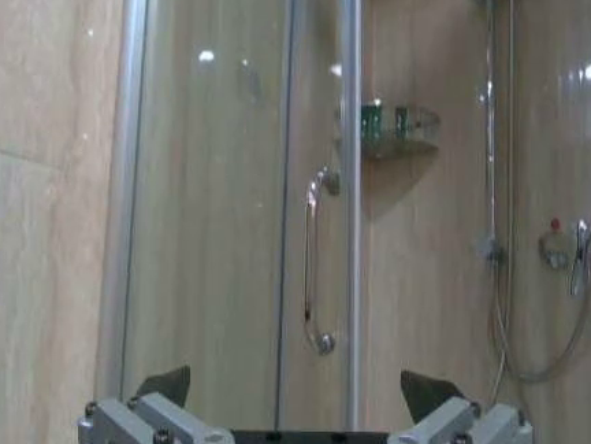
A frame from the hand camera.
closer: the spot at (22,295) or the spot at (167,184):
The spot at (22,295)
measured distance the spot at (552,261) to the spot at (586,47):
0.397 metres
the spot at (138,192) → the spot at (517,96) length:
0.970 metres
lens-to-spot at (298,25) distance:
0.580 metres
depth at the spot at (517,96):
1.186 metres
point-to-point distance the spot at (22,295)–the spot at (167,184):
0.275 metres
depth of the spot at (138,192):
0.770 metres
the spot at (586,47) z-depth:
1.109 metres
